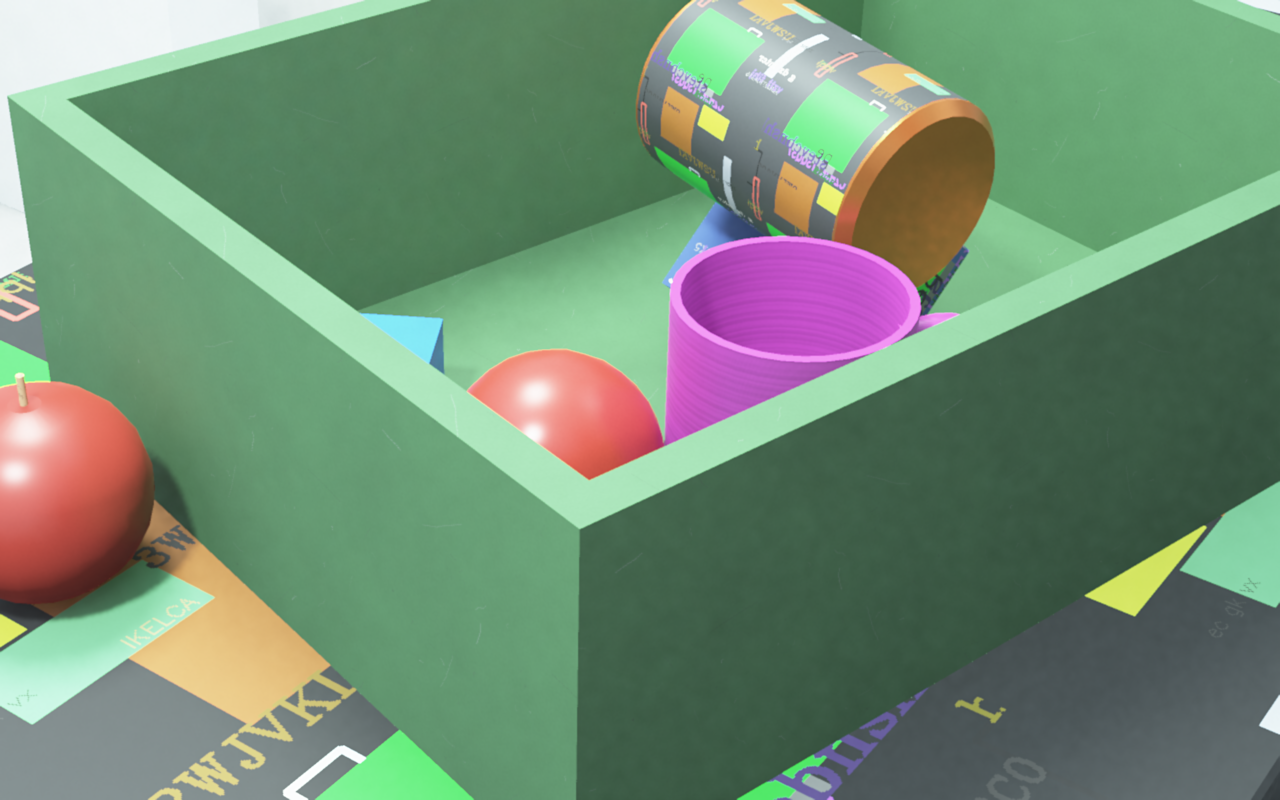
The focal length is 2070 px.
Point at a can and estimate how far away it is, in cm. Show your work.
Position in the image: (815, 133)
Opposite edges: (654, 46), (973, 229)
Span in pixels = sqrt((973 - 654)^2 + (229 - 46)^2) = 368 px
Physical span ≈ 12.6 cm
Depth = focal length * physical span / span in pixels = 2070 * 12.6 / 368 = 70.9 cm
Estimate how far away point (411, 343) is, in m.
0.710
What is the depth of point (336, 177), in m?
0.759
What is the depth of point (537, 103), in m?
0.808
